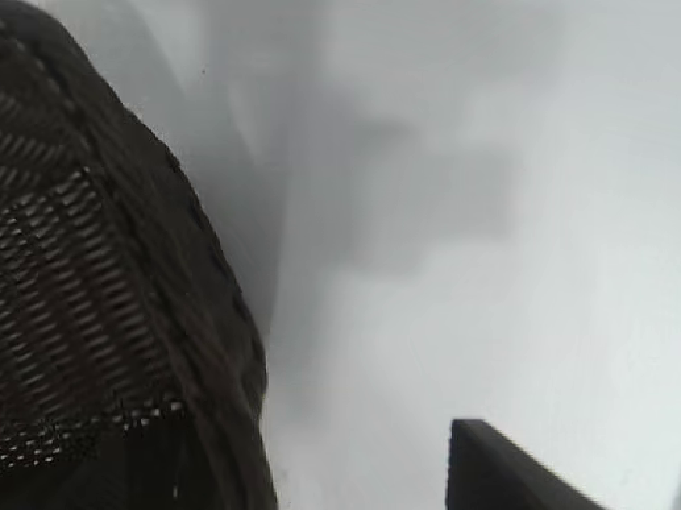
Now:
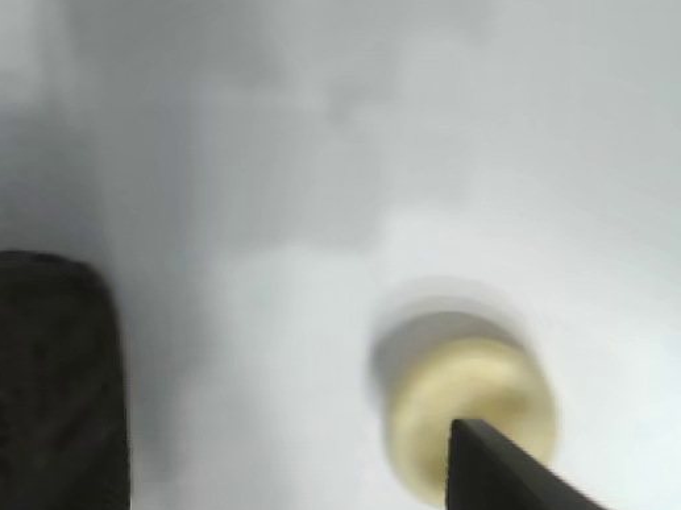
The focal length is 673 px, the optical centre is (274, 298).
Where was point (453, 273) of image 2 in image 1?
out of view
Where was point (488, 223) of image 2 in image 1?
out of view
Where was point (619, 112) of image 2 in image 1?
out of view
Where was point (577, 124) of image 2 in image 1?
out of view
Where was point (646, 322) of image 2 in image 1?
out of view
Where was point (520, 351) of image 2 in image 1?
out of view
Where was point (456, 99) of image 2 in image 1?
out of view
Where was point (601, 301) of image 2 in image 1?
out of view
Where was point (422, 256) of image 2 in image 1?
out of view
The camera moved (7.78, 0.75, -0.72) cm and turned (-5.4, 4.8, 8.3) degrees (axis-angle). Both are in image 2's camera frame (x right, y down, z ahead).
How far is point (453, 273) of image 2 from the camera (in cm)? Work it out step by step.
In image 1: out of view, so can't triangulate
Estimated depth: about 25.4 cm
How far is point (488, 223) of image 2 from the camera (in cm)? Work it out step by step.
In image 1: out of view, so can't triangulate
Estimated depth: about 24.8 cm
